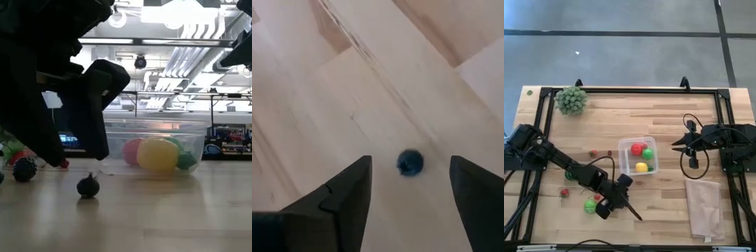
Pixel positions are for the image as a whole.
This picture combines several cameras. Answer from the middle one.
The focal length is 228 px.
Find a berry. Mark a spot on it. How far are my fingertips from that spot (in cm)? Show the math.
Where the fingertips would meet: pixel (416, 167), depth ≈ 11.0 cm
Berry: pixel (410, 162), depth ≈ 12.8 cm
Ahead = object depth - fingertip depth = 12.8 - 11.0 = 1.8 cm
Right of the fingertips ≈ -0.1 cm
Down from the fingertips ≈ 0.0 cm
Distance = √(ahead² + right² + down²) = √(1.8² + (-0.1)² + 0.0²) = 1.8 cm
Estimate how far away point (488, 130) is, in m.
0.141
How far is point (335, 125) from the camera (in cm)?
14.7
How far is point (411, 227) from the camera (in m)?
0.128
